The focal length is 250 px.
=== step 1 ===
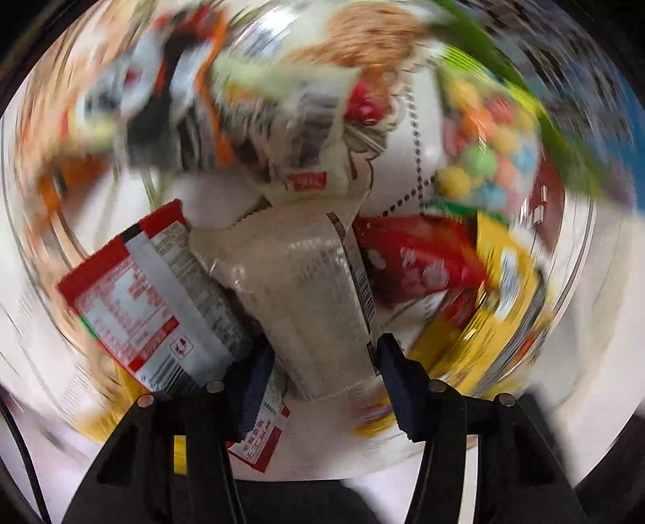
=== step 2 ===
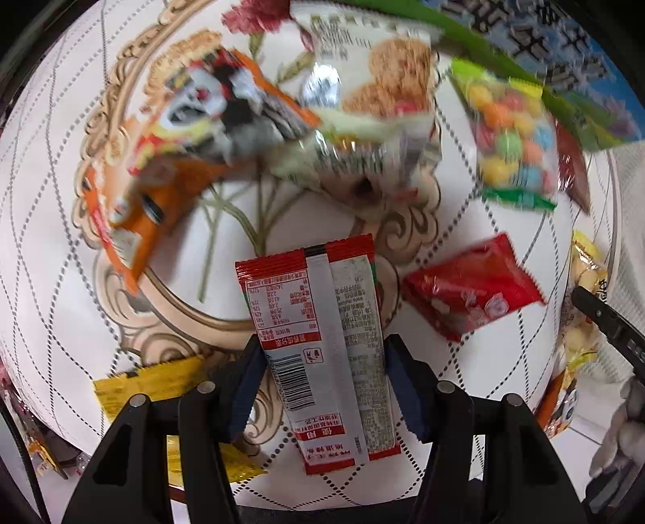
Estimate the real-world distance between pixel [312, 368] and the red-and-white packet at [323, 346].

1.0 cm.

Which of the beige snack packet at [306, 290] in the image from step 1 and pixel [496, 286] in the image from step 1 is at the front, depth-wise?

The beige snack packet at [306, 290] in the image from step 1.

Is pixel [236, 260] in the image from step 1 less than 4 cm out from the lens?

No.

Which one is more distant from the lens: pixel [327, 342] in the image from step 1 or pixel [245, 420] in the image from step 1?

Pixel [327, 342] in the image from step 1.

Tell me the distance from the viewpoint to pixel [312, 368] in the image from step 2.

9.0 cm.

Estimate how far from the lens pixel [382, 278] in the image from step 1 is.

9.3 cm.

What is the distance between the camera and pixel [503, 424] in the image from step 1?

4.6 cm.

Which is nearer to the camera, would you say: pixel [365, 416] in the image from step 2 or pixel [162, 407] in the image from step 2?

Pixel [162, 407] in the image from step 2.

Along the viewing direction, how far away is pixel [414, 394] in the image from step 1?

6.6 cm.

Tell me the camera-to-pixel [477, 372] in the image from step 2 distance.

10.1 cm.

